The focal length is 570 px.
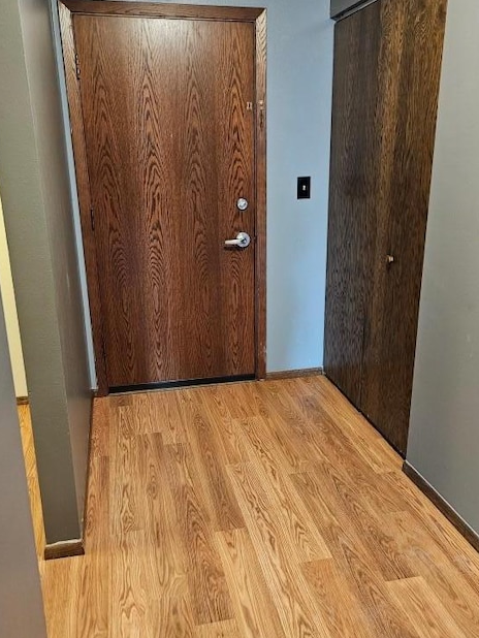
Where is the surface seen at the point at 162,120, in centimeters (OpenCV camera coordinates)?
(-40, -103, 298)

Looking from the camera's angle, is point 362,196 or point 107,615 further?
point 362,196

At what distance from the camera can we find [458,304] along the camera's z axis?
2.01 metres

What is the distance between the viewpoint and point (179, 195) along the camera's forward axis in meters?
3.09

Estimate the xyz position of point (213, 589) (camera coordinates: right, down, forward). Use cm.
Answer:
(-9, 89, 182)

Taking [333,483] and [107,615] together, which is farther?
[333,483]

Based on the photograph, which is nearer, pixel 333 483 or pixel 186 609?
pixel 186 609

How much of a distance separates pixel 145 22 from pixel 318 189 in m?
1.23

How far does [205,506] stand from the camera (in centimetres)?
225

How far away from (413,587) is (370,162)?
1.86 m

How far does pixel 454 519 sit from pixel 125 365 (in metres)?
1.95

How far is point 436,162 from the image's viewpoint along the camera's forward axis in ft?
6.94

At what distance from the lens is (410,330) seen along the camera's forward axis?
2.40m

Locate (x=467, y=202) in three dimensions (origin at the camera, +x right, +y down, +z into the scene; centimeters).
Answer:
(79, -40, 194)

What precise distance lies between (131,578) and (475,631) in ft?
3.60

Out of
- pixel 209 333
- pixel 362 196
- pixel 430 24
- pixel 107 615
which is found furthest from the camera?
pixel 209 333

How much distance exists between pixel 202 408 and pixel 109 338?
663 millimetres

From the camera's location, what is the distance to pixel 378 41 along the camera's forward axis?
99.7 inches

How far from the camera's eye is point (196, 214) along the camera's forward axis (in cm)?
313

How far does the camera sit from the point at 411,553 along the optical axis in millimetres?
1960

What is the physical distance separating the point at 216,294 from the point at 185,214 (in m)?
0.49

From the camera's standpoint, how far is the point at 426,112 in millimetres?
2177

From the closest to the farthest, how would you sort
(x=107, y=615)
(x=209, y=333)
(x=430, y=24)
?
(x=107, y=615) → (x=430, y=24) → (x=209, y=333)
